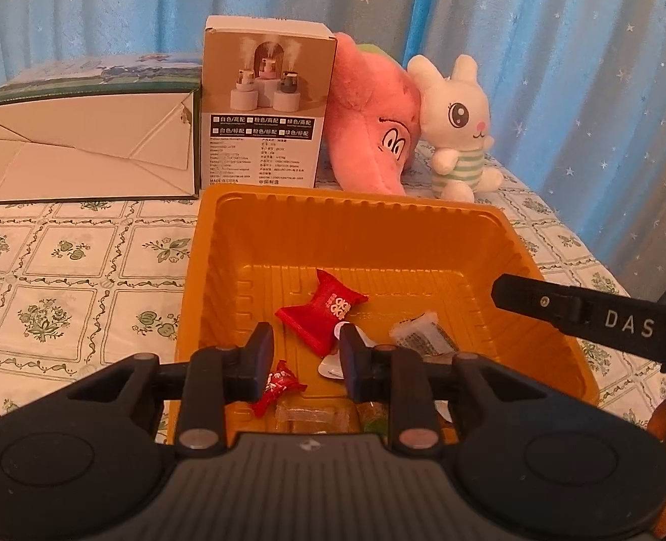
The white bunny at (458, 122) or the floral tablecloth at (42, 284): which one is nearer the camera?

floral tablecloth

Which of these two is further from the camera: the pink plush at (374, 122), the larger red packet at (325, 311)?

pink plush

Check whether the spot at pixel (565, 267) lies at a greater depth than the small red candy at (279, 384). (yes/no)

yes

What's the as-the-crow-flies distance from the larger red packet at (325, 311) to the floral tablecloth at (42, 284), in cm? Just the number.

24.7

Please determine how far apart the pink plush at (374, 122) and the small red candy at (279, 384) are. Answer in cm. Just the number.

30.9

